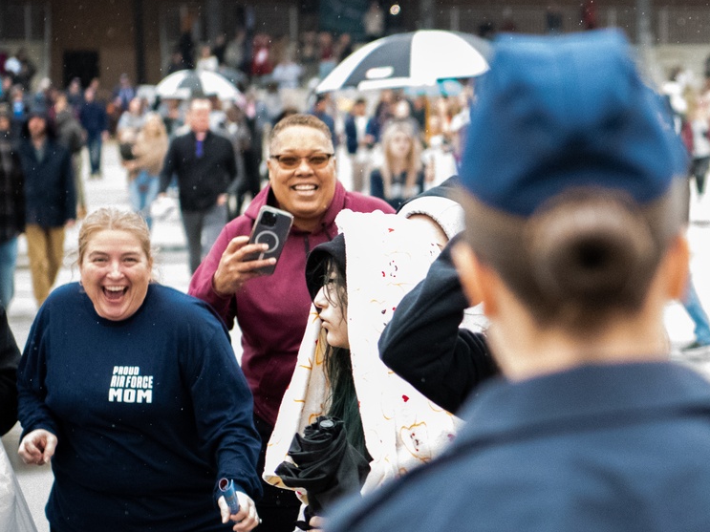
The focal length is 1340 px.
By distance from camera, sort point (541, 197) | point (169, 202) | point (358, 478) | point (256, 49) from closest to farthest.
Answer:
point (541, 197) → point (358, 478) → point (169, 202) → point (256, 49)

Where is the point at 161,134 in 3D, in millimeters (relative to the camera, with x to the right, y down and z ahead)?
(-2383, -1628, 16473)

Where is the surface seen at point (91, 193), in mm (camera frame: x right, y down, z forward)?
(-5244, -1445, 26485)

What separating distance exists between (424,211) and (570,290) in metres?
2.28

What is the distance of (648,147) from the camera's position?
116 centimetres

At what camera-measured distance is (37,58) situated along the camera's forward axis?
4471 cm

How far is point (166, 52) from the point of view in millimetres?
46189

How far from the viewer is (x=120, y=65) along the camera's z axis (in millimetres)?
46145

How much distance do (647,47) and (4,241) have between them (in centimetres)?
3877

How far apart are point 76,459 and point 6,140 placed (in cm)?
740

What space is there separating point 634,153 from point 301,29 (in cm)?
4651

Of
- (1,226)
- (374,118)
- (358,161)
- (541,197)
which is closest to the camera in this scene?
(541,197)

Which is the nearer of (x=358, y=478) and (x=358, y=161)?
(x=358, y=478)

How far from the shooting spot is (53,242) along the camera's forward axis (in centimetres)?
1124

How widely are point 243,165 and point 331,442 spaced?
1330 cm

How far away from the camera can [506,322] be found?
3.98 ft

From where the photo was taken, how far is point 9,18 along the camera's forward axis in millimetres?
44830

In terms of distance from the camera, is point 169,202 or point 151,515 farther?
point 169,202

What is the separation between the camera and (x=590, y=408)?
114 cm

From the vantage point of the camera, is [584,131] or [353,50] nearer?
[584,131]

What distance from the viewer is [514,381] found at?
3.90 ft

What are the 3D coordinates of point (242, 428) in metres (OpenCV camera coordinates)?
(-0.31, 0.45, 3.71)

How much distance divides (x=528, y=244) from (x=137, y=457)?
8.83 feet
